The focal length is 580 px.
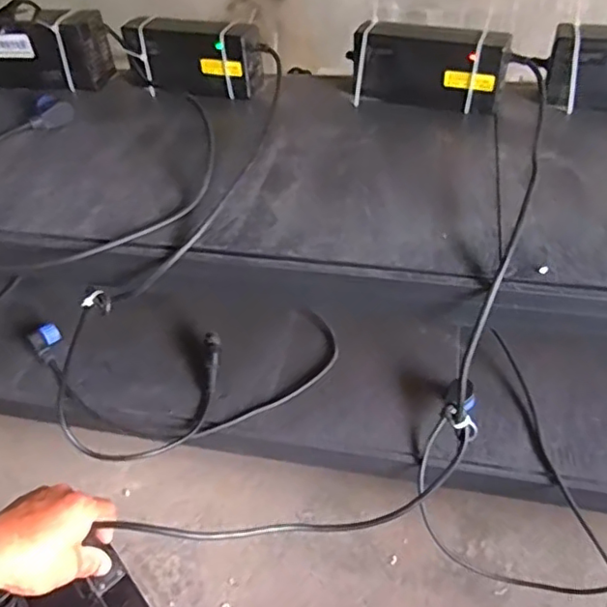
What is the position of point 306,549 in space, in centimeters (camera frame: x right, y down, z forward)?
(0.5, 34.1, 80.3)

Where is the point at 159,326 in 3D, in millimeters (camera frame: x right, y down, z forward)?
(-210, 33, 851)

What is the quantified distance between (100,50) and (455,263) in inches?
22.64

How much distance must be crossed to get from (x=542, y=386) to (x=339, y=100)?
45.1cm

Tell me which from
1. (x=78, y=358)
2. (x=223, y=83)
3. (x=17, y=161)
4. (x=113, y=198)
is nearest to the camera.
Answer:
(x=113, y=198)

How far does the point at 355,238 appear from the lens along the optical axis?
53.1 centimetres

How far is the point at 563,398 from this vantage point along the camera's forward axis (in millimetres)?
740

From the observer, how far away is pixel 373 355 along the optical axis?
81.3 cm

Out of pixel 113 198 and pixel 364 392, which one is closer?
pixel 113 198

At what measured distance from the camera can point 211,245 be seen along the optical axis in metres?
0.536

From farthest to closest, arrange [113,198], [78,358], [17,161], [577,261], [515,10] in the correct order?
[515,10], [78,358], [17,161], [113,198], [577,261]

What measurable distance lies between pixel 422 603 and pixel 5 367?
0.659 m

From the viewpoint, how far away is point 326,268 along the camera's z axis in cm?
51.1

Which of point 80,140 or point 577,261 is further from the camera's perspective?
point 80,140

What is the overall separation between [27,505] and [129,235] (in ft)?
0.825

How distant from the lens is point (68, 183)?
62.9 centimetres

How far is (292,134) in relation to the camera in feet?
2.219

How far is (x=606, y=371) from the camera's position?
0.765 meters

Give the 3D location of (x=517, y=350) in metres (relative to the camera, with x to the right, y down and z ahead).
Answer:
(0.289, 0.063, 0.784)

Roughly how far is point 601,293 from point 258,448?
1.454ft

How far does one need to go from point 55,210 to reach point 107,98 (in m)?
0.257

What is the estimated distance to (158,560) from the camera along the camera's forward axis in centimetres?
81.1

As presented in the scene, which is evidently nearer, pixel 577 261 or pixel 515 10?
pixel 577 261
